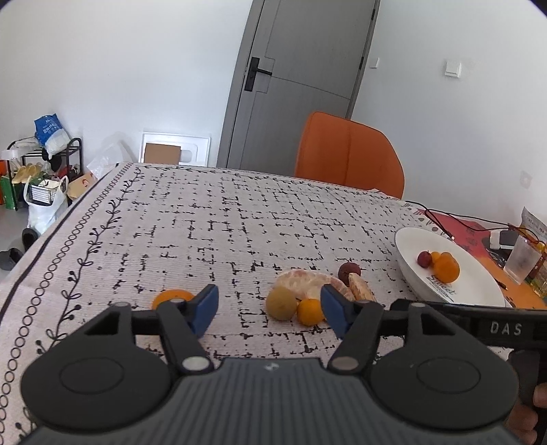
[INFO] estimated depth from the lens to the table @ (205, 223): 30.7 cm.
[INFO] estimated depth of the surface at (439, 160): 97.9 cm.
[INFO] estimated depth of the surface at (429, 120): 101.0 cm.
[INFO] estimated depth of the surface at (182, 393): 4.7 cm.
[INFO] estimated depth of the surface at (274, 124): 161.7 cm.
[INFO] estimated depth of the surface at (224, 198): 38.4 cm.
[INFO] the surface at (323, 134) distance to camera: 76.3 cm.
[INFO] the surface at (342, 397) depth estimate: 4.7 cm.
